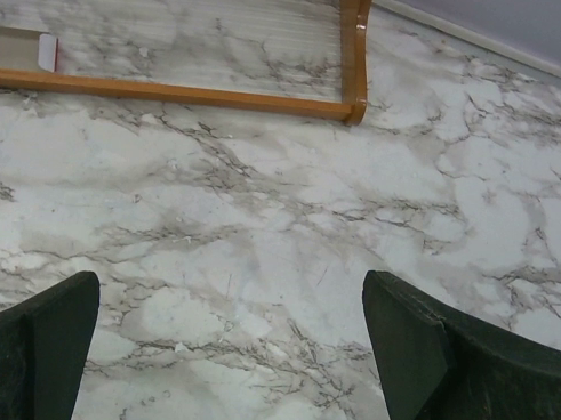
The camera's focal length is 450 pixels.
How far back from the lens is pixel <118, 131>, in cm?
40.4

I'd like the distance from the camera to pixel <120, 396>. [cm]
33.8

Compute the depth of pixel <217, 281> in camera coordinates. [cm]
38.0

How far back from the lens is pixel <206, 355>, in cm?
36.0

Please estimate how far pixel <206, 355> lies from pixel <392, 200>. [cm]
22.3

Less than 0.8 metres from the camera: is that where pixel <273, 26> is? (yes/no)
Yes

